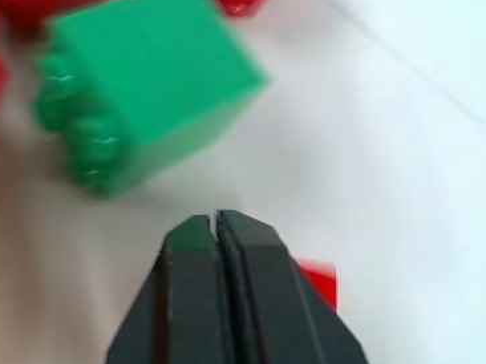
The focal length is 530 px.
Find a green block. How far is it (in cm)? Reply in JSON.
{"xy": [148, 73], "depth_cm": 10.5}
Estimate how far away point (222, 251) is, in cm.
7.9
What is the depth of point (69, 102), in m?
0.109
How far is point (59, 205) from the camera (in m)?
0.116
